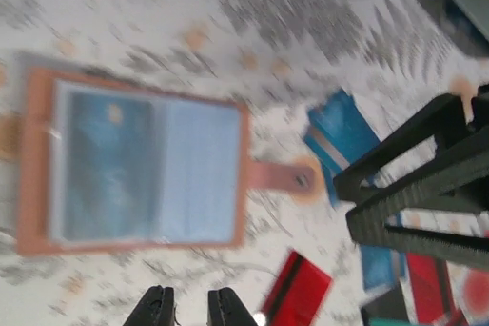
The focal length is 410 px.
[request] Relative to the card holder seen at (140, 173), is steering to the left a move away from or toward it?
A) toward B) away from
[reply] A)
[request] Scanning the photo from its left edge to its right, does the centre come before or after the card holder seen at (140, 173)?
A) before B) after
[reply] B)
